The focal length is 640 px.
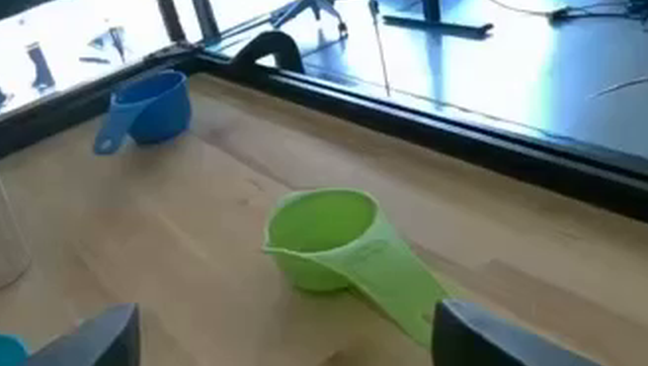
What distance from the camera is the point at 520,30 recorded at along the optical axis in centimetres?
332.1

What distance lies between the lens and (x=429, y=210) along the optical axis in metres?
0.414

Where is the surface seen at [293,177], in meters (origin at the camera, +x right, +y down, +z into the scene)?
(-0.025, -0.004, 0.491)

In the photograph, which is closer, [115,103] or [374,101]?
[374,101]

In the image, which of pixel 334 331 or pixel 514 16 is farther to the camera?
pixel 514 16

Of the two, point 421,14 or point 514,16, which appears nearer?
point 514,16

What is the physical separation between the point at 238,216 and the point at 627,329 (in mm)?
252

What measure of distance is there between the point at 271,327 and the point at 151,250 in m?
0.137

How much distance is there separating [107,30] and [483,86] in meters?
1.694

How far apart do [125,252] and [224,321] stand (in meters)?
0.127

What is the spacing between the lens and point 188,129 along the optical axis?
2.039ft

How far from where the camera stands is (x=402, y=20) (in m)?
3.749

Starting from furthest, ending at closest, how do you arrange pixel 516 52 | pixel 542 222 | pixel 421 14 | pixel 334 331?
pixel 421 14, pixel 516 52, pixel 542 222, pixel 334 331

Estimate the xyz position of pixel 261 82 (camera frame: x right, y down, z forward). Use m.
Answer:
(-0.067, -0.105, 0.674)

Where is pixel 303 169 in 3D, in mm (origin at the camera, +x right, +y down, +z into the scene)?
(-18, -10, 498)

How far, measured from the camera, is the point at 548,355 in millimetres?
87

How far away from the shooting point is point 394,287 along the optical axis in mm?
312

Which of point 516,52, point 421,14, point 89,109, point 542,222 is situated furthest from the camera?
point 421,14

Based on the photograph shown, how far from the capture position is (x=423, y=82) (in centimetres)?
304.2

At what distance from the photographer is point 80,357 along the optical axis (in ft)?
0.249

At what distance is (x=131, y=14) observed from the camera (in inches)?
115.89

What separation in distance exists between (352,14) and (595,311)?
3.857m

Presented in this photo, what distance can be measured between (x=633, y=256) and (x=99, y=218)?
1.201 ft
